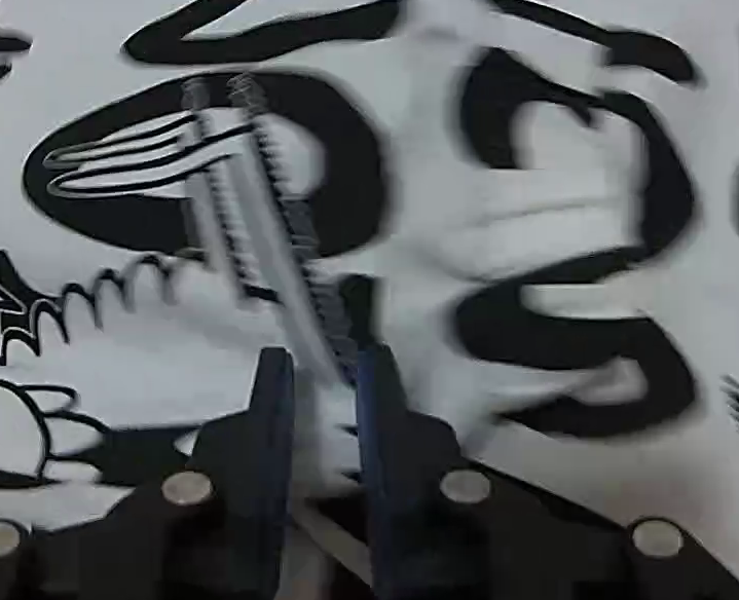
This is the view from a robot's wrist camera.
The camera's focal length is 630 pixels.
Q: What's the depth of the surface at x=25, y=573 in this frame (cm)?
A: Approximately 6.6 centimeters.
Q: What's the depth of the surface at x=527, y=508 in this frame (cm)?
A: Approximately 8.2 centimeters.
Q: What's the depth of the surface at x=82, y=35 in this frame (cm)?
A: Approximately 18.5 centimeters.
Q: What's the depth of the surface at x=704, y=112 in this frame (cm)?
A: Approximately 14.9 centimeters.
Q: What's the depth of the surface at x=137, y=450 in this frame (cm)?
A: Approximately 13.2 centimeters.
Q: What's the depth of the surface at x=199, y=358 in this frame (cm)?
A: Approximately 13.8 centimeters.
